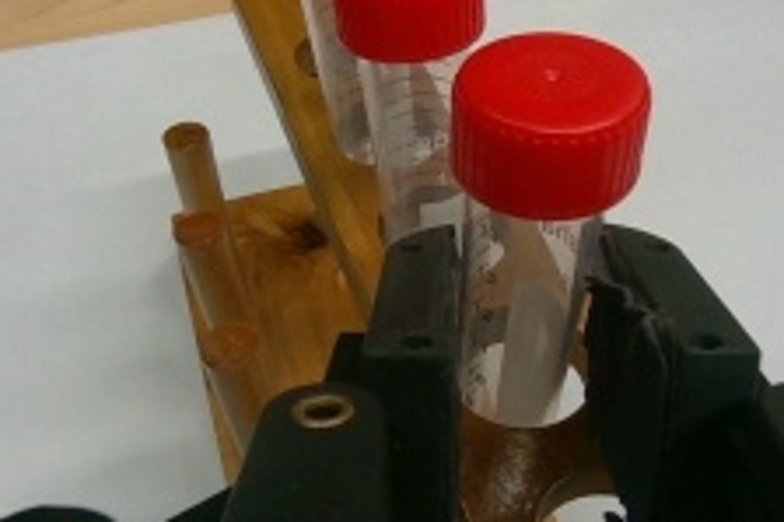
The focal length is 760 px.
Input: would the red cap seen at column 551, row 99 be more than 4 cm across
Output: No.
